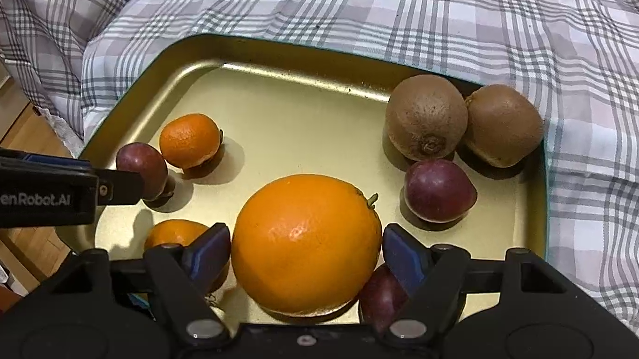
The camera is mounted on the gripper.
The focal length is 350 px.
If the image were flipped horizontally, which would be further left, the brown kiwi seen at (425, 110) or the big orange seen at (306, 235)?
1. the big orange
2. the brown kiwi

2

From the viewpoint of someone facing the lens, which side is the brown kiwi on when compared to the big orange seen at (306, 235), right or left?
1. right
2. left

2

